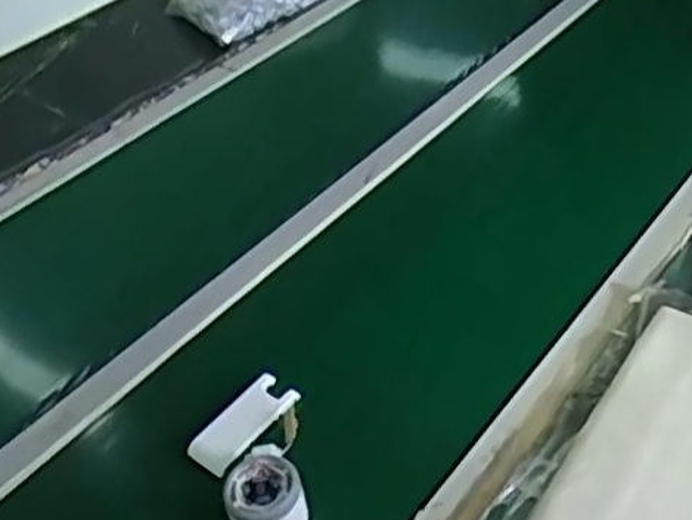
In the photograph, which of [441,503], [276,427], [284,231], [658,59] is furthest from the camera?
[658,59]

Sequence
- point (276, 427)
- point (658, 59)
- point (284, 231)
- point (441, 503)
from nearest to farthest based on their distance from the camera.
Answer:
point (441, 503) < point (276, 427) < point (284, 231) < point (658, 59)

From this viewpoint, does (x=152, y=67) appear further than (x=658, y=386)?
Yes

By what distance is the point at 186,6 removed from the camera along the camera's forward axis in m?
1.399

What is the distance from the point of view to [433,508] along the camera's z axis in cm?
70.1

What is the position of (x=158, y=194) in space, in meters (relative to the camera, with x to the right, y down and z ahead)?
(-0.250, -0.088, 1.197)

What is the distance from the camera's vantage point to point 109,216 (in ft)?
3.892

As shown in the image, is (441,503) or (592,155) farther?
(592,155)

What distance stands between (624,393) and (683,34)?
722 millimetres

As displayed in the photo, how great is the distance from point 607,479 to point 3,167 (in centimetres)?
85.9

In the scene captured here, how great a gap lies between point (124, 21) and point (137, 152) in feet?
1.150

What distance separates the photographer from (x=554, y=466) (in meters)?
0.714

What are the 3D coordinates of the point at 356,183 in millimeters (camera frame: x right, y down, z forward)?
(13, -91, 1059)

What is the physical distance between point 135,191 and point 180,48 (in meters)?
0.350

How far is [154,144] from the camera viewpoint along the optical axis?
46.06 inches

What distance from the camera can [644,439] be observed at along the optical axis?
72.3cm

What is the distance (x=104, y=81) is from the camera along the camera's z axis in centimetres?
139.9

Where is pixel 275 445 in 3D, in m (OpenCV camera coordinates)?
(-0.058, 0.153, 0.742)

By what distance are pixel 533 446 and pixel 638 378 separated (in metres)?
0.118

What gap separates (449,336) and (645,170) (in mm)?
541

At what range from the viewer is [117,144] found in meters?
1.145

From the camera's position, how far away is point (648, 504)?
2.248 ft

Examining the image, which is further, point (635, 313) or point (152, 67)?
point (152, 67)
